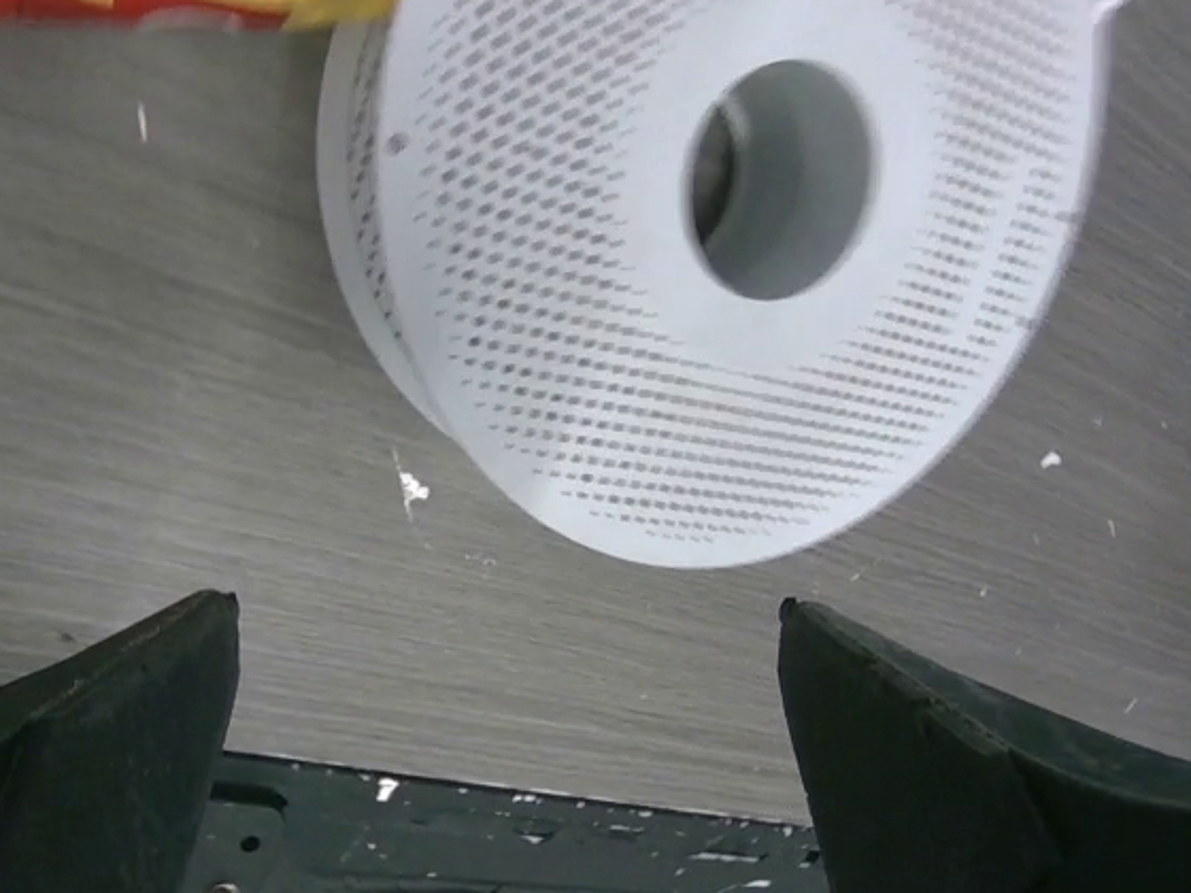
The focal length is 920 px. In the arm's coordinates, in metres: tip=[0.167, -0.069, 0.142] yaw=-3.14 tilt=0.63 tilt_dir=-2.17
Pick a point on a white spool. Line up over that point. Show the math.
White spool: pixel (705, 392)
Spot straight below the gripper: (333, 416)
Offset right in the image ≈ 0.078 m
Offset up in the image ≈ 0.016 m
Image right, in the arm's axes = (cos(yaw), sin(yaw)) = (cos(-3.14), sin(-3.14)) = (-1.000, -0.002)
Image up, in the arm's axes = (-sin(yaw), cos(yaw)) = (0.002, -1.000)
Move = offset right · image right + offset up · image up = 0.078 · (-1.000, -0.002) + 0.016 · (0.002, -1.000) = (-0.078, -0.016) m
Target = tip + move = (0.167, -0.069) + (-0.078, -0.016) = (0.089, -0.085) m
Distance to move = √((-0.078)² + (-0.016)²) = 0.080 m
Lined up to begin with (within 0.02 m)? 0.080 ≥ 0.02, so no
